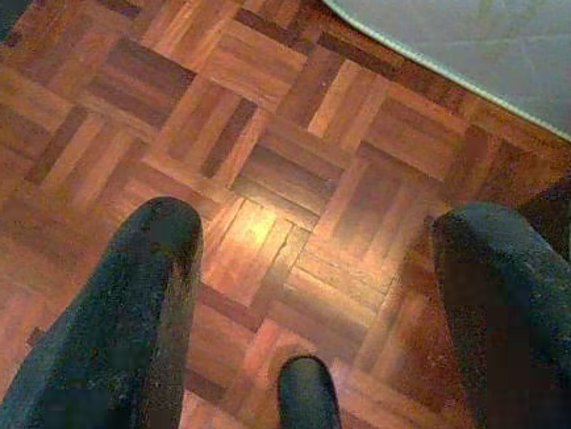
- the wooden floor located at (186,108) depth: 28.5 in
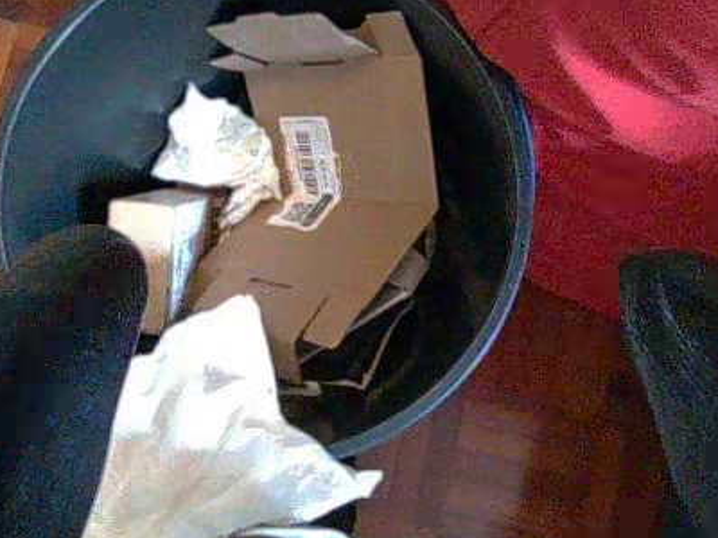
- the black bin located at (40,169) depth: 15.8 in
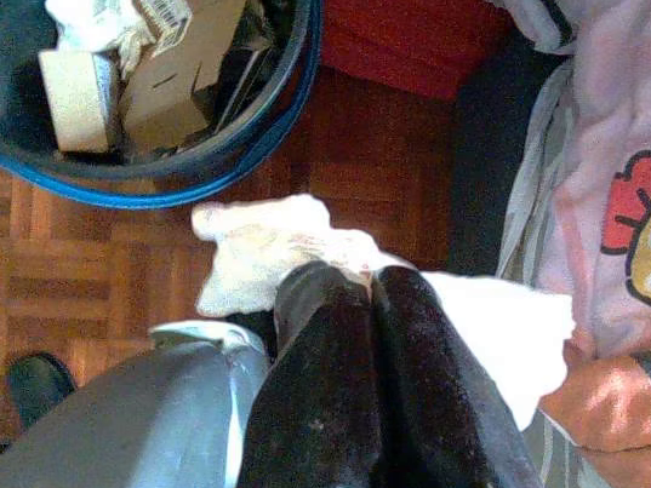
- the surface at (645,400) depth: 9.4 in
